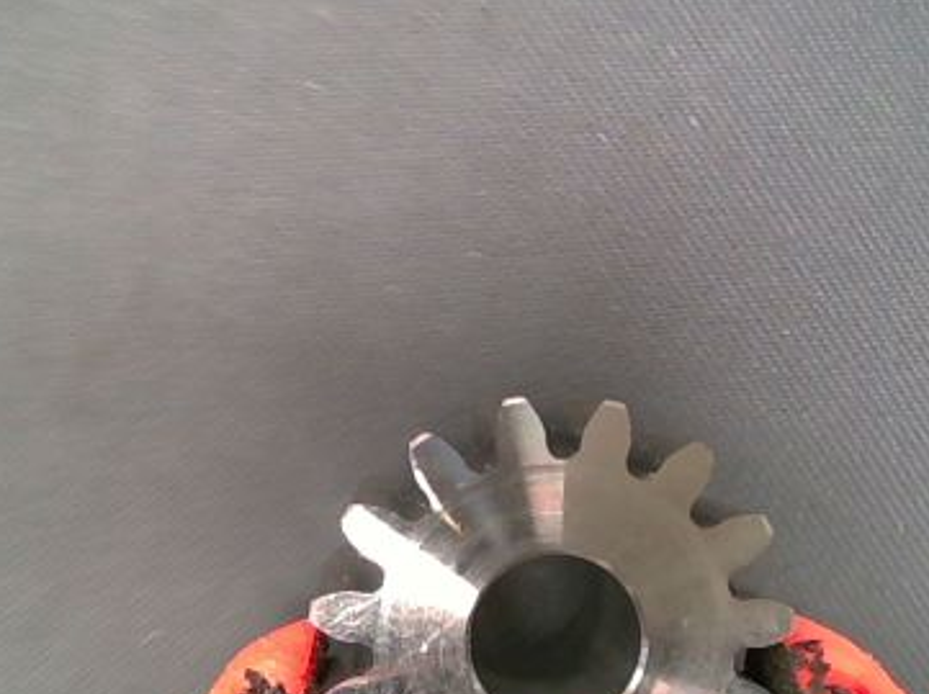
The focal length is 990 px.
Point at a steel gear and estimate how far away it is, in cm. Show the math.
Pixel: (580, 528)
Endpoints: (327, 634), (756, 646)
Span in pixels = sqrt((756 - 327)^2 + (646 - 634)^2) = 429 px
Physical span ≈ 3.7 cm
Depth = focal length * physical span / span in pixels = 990 * 3.7 / 429 = 8.5 cm
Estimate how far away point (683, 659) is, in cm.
8.3
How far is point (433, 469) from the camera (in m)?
0.087
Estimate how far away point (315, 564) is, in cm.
11.4
